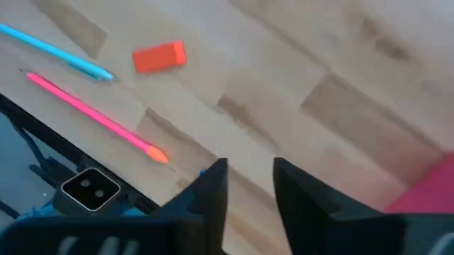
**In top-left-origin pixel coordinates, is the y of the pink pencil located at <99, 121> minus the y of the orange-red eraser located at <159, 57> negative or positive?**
positive

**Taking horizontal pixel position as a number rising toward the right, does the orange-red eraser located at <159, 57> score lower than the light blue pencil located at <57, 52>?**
no

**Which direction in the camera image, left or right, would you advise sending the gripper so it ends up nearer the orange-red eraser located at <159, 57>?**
left

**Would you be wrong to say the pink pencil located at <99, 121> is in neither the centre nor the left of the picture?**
yes

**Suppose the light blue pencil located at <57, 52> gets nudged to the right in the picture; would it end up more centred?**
yes

